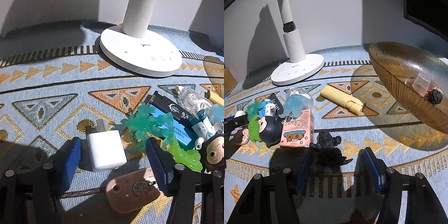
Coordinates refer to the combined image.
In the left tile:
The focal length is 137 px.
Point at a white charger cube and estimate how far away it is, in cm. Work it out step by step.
Location: (107, 150)
Endpoints: (89, 154), (123, 147)
Apparent size = √((123 - 89)² + (154 - 147)²) = 35 px
Physical size ≈ 2.7 cm
Depth = focal length · physical size / apparent size = 137 · 2.7 / 35 = 10.6 cm
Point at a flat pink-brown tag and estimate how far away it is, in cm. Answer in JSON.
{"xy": [132, 191], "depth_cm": 9.9}
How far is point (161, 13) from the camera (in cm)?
27.2
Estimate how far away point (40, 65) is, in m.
0.180
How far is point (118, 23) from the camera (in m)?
0.281
